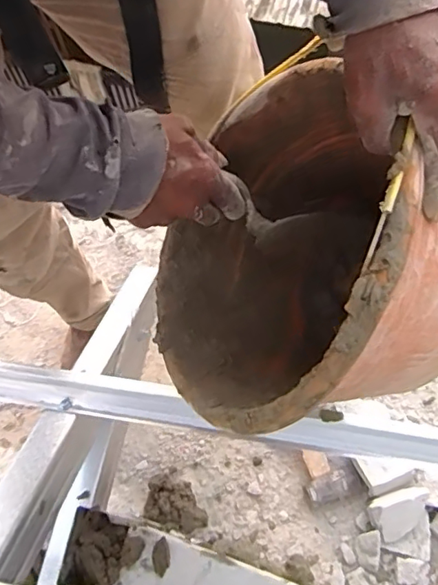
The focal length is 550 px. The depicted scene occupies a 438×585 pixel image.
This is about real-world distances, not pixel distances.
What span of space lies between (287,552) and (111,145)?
63.7 cm

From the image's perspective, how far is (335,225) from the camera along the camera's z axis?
57.0 centimetres

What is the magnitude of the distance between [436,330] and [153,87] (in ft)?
1.096

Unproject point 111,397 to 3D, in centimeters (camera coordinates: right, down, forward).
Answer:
(-11.1, 10.8, 57.7)

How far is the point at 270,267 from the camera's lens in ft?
1.883

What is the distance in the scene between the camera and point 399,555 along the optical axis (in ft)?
2.458

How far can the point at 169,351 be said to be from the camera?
473 millimetres

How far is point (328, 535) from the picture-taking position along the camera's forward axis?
786 millimetres

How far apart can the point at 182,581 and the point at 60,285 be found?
40.0cm

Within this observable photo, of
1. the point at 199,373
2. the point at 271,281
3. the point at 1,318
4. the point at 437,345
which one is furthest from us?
the point at 1,318

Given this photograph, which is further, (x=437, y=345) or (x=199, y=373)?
(x=199, y=373)

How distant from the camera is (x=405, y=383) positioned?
0.417 meters

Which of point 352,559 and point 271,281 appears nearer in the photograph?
point 271,281

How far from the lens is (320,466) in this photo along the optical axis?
81.6 centimetres

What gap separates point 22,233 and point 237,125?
26.6 centimetres

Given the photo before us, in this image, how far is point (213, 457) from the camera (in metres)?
0.854

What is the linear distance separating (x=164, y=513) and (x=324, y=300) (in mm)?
414

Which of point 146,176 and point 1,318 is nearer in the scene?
point 146,176

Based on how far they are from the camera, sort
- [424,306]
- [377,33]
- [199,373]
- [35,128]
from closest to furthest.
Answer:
1. [377,33]
2. [35,128]
3. [424,306]
4. [199,373]

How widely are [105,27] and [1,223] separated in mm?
214

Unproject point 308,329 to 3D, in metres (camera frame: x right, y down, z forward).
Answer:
(0.093, 0.037, 0.564)

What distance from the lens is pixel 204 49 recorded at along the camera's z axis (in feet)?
1.639

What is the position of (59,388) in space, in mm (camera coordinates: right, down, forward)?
(-168, 100, 587)
